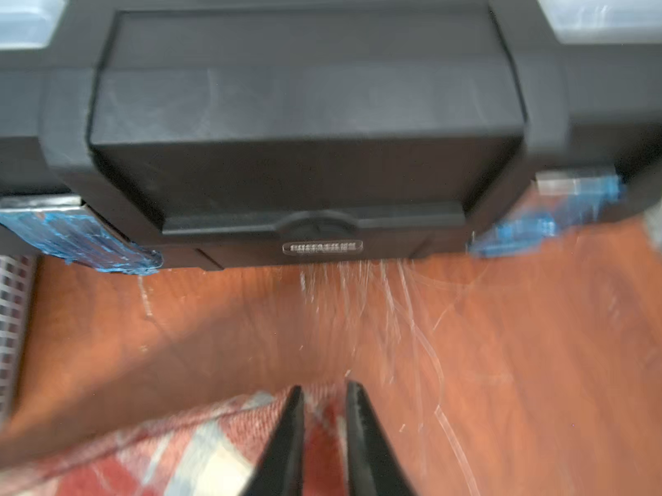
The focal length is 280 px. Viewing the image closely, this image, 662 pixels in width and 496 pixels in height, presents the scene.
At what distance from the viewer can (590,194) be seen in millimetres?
131

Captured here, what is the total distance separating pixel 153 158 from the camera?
107 millimetres

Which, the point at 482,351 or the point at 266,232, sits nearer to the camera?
the point at 266,232

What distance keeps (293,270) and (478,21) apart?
0.665ft

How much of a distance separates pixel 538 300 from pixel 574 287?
40 mm

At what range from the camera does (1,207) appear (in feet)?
0.408

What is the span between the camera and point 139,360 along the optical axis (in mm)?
230

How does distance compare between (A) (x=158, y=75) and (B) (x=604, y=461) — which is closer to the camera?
(A) (x=158, y=75)

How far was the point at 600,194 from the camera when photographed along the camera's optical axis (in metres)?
0.132

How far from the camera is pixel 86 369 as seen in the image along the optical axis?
227mm

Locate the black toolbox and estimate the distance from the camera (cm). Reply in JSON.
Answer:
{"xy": [306, 129], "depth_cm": 10.0}

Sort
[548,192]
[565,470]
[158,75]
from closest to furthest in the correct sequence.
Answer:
1. [158,75]
2. [548,192]
3. [565,470]

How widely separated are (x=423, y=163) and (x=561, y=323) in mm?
238

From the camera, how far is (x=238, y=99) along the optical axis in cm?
10.2

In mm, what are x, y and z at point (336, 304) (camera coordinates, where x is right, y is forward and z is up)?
(4, 248, -46)

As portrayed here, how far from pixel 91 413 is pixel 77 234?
0.523ft

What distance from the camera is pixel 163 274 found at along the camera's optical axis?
254mm

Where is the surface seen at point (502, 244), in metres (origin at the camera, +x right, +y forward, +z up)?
(0.107, 0.173, 0.002)
